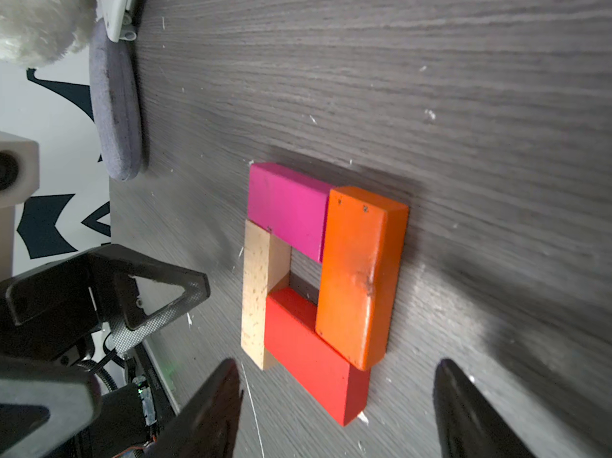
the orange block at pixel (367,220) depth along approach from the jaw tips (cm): 3.6
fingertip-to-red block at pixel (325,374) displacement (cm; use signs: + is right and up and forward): -0.8, -4.0, 2.8
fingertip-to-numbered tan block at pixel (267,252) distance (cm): 8.3
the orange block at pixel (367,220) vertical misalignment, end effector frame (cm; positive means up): 2.7
